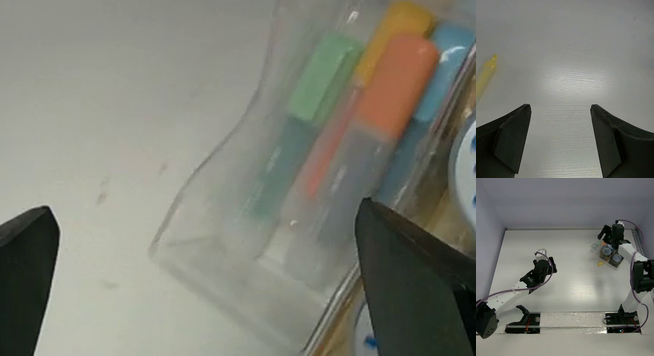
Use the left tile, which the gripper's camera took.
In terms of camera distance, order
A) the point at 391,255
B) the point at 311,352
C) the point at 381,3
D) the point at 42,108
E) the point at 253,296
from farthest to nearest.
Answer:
the point at 42,108 → the point at 253,296 → the point at 381,3 → the point at 311,352 → the point at 391,255

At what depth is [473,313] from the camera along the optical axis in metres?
0.083

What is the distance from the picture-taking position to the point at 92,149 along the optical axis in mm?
346

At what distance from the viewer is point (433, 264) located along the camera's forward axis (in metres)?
0.102

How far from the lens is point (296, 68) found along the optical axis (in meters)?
0.296

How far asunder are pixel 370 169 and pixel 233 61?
4.06 inches

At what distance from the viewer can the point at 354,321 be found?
8.37 inches

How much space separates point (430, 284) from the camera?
0.322 ft

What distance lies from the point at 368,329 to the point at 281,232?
0.302 feet

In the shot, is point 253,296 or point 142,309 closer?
point 253,296

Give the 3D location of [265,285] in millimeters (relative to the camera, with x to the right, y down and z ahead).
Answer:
(14, 54, 299)

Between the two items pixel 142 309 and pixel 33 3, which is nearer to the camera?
pixel 142 309

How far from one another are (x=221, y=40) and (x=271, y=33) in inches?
1.14

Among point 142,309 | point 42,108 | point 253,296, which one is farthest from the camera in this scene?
point 42,108

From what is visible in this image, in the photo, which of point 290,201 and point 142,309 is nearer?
point 290,201

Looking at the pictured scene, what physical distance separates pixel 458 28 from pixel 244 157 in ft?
0.398

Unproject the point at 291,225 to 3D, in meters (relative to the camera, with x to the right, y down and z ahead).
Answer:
(0.026, 0.023, 0.290)

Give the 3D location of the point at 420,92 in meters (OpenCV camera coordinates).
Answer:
(0.077, -0.036, 0.245)

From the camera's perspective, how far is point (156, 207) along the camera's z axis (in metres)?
0.326

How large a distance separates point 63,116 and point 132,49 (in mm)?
61

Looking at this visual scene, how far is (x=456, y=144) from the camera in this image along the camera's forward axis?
197mm

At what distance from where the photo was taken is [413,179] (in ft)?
0.756

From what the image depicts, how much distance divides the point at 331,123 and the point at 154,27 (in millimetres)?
128
